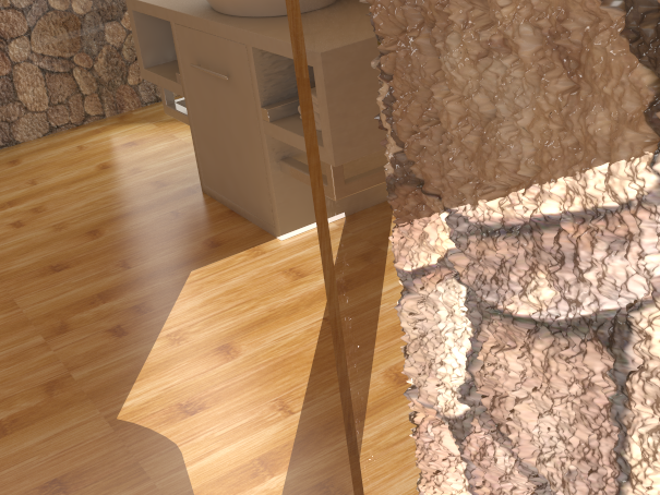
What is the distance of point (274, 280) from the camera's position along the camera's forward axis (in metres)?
2.37

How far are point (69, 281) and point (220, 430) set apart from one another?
32.9 inches

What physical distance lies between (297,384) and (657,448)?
5.06 ft

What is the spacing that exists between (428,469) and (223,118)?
2.07 m

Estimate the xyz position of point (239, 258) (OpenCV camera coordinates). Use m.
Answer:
(-0.23, 0.03, 2.50)

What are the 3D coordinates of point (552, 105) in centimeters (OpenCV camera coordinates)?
(10, -6, 43)

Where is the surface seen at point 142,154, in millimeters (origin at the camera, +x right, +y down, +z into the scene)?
(-651, -323, 3314)

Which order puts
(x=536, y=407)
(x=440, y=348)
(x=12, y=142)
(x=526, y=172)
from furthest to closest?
(x=12, y=142) → (x=440, y=348) → (x=536, y=407) → (x=526, y=172)

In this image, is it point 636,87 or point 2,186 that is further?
point 2,186

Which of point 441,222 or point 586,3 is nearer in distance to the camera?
point 586,3

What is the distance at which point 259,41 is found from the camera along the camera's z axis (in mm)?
2286

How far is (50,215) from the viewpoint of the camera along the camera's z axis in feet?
9.58

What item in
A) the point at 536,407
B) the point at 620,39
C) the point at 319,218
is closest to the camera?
the point at 620,39

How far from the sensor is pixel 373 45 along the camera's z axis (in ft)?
1.73

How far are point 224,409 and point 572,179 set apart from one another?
156 centimetres

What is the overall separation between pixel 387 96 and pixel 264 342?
1625 millimetres

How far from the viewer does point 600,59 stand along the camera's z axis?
15.5 inches

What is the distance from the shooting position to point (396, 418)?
0.66 m

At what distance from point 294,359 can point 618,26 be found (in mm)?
1710

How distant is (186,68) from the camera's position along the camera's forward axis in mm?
2719

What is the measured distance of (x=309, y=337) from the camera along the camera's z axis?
6.95 ft

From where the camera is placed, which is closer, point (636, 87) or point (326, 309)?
point (636, 87)

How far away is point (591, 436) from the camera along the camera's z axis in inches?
19.1
